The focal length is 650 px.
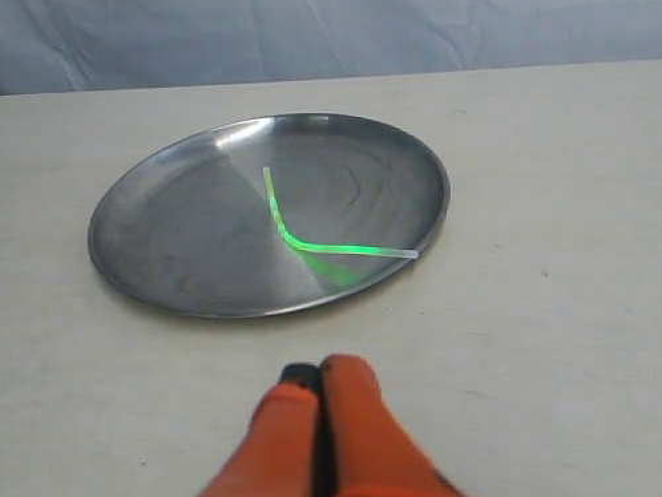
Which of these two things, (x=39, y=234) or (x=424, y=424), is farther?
(x=39, y=234)

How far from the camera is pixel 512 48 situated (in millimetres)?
715

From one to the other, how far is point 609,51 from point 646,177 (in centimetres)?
28.9

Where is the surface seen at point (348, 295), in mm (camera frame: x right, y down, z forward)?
(10, 28, 385)

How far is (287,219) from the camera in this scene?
0.46 m

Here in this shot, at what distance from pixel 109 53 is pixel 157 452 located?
0.65m

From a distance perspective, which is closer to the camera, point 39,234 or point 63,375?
point 63,375

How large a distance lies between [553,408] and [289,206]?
237 millimetres

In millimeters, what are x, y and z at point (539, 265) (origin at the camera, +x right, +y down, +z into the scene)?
(126, 10, 401)

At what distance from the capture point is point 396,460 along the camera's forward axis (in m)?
0.08

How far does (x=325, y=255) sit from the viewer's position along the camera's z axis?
1.402ft

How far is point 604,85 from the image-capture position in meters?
0.59

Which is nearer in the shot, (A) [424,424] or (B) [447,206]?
(A) [424,424]

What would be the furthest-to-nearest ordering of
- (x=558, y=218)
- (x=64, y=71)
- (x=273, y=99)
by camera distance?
(x=64, y=71), (x=273, y=99), (x=558, y=218)

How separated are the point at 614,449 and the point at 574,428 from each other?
0.02 m

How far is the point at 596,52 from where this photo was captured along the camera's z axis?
69.8 centimetres

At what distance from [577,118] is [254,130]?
270mm

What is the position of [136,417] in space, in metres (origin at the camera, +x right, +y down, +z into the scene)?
(-0.100, 0.087, 0.337)

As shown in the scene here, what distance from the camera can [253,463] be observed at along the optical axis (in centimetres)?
8.3

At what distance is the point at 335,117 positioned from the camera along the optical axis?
559mm

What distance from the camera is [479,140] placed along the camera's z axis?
1.745 ft

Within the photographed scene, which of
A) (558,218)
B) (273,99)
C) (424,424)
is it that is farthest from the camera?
(273,99)

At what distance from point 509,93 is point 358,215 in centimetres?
23.1
